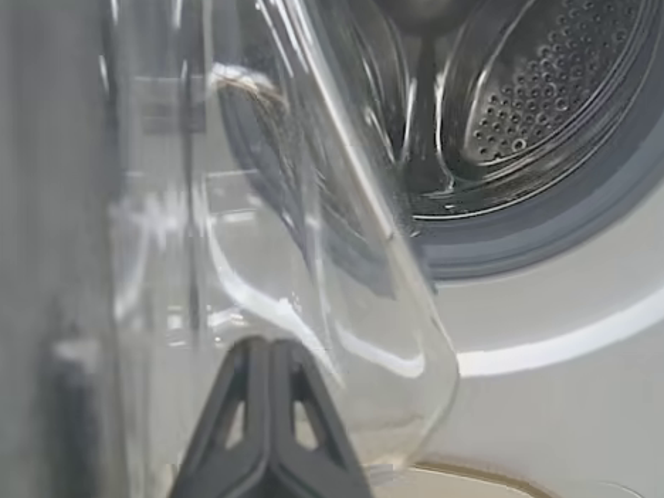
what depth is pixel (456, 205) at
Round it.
21 in.
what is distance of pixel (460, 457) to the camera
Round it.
23 in.
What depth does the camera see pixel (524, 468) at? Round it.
23 in.
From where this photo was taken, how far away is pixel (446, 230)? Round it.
21 in.
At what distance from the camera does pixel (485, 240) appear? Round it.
21 in.
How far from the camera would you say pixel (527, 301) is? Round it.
21 in.
